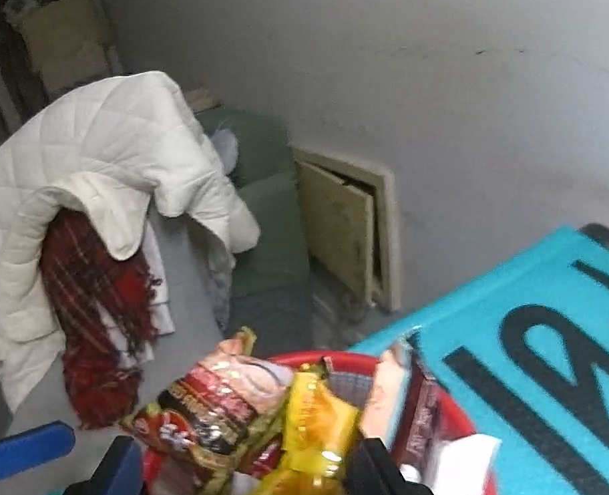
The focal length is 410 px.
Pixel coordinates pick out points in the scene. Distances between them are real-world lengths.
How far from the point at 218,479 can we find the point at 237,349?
0.065 metres

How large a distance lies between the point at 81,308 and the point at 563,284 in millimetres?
723

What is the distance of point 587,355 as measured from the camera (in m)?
0.266

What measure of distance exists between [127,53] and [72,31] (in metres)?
0.438

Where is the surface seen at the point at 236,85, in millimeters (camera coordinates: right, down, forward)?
(-209, -555, 1301)

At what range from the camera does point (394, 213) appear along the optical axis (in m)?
0.882

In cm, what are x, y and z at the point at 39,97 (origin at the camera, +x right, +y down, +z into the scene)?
(-177.3, -117.4, 233.9)

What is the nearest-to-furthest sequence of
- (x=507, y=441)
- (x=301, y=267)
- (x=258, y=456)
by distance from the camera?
(x=258, y=456) → (x=507, y=441) → (x=301, y=267)

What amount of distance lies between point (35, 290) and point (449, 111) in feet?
2.576

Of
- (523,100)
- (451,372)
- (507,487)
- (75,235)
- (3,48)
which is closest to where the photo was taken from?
(507,487)

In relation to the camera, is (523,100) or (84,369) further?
(84,369)

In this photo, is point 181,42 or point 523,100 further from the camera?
point 181,42

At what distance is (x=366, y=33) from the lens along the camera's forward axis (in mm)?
716

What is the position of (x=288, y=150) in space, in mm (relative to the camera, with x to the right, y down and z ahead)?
(-38, -270, 1123)

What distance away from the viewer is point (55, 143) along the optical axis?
0.575m

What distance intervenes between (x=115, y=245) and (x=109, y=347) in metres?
0.229

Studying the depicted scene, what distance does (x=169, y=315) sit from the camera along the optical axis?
2.060 feet

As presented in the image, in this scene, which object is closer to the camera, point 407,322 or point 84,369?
point 407,322

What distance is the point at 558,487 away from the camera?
18.4 cm

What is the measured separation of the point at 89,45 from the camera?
2348 millimetres

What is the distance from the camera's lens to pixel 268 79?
1113 mm

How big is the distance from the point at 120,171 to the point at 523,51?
0.597m

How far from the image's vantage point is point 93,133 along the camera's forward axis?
56.0cm
